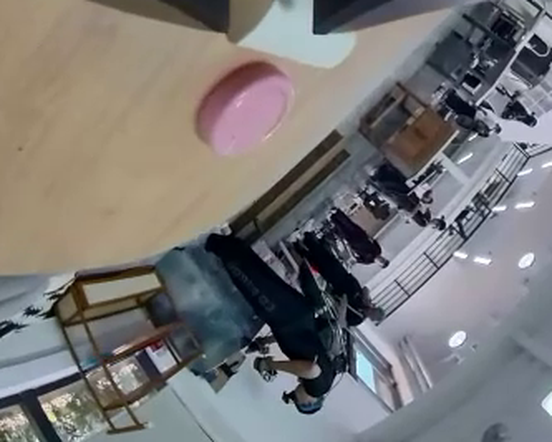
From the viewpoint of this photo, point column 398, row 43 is 272 millimetres away.
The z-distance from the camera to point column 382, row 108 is 2265 millimetres.
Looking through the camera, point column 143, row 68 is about 99 millimetres away.
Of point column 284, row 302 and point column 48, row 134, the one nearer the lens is point column 48, row 134.
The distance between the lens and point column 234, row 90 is 140 millimetres.
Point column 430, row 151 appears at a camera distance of 1957 millimetres.
